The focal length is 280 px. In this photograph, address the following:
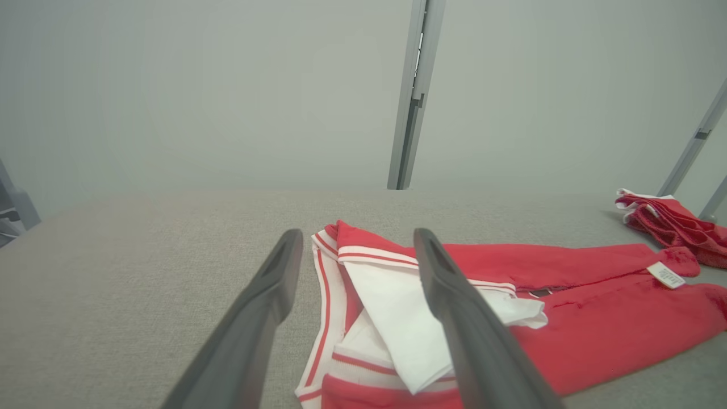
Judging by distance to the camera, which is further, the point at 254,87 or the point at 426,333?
the point at 254,87

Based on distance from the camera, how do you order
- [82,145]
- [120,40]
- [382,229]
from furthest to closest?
[82,145] → [120,40] → [382,229]

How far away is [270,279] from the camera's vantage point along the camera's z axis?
78 mm

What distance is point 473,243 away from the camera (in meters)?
0.34

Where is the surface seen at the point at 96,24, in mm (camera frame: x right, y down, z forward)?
(-529, -384, 514)

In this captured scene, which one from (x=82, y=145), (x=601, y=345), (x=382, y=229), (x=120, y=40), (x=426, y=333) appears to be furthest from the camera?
(x=82, y=145)

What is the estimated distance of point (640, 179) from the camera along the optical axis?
2.923 feet

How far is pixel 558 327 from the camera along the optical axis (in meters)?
0.23

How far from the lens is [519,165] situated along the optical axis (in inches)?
32.13

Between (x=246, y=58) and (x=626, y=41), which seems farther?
(x=626, y=41)

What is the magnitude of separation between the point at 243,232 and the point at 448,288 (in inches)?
11.57

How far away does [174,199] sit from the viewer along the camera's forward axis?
1.276 feet

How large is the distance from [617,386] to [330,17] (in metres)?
0.72

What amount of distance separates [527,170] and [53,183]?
4.170 ft

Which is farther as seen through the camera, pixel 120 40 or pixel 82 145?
pixel 82 145

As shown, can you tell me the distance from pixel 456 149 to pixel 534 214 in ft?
1.24

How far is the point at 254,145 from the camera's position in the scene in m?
0.68

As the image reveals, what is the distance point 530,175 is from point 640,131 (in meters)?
0.37

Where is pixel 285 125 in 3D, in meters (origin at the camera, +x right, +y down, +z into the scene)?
(-0.186, -0.222, 0.670)

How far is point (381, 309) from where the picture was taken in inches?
7.69

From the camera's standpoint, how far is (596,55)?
2.258 feet

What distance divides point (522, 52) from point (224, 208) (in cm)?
76.4

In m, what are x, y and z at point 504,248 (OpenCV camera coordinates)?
(0.152, 0.033, 0.296)
